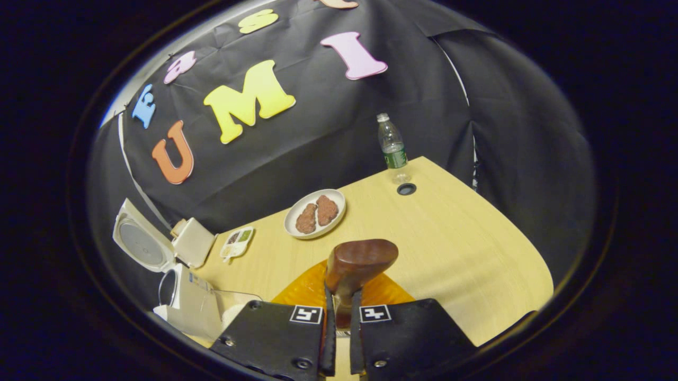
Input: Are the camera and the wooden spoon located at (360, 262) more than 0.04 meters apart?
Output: Yes
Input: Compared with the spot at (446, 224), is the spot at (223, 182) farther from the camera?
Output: Yes
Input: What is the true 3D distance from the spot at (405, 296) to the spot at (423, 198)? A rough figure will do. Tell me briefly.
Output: Roughly 0.35 meters.
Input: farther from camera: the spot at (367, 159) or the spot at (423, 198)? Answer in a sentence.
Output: The spot at (367, 159) is the farther one.
